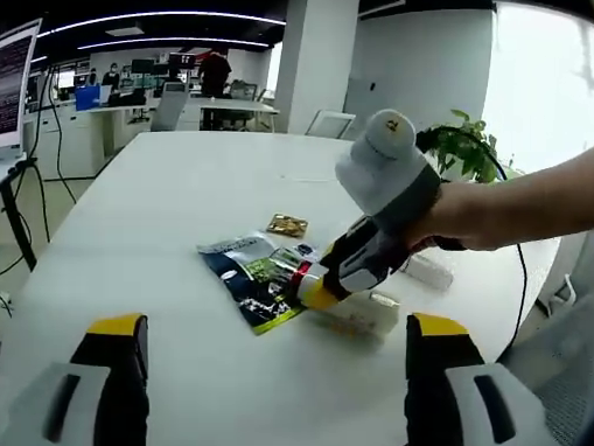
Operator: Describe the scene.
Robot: A person's arm reaches in from the right, holding a grey and white gripper device over a few packaged items on a large white table. Two yellow-tipped gripper fingers show at the bottom of the view. Behind the table are office desks, chairs, a pillar, a green plant and some people.
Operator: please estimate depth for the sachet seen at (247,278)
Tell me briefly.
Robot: In camera coordinates, the sachet seen at (247,278) has a depth of 302 millimetres.
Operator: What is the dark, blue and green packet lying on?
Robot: A white table
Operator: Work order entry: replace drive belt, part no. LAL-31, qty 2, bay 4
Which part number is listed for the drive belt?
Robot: The part number listed for the drive belt is LAL-31.
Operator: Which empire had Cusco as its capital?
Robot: The Inca Empire
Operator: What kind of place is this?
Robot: It looks like an open office with desks, chairs and monitors.
